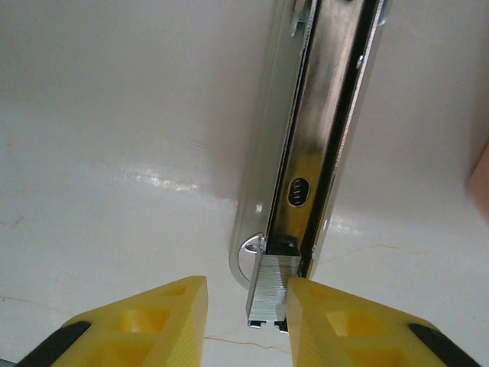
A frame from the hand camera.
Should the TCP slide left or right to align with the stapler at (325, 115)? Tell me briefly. That's right.
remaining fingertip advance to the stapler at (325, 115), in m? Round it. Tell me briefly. Approximately 0.01 meters.
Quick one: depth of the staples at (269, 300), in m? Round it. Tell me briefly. Looks like 0.10 meters.
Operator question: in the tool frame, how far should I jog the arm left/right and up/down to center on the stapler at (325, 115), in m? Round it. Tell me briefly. Go 0.02 meters to the right and 0.05 meters up.
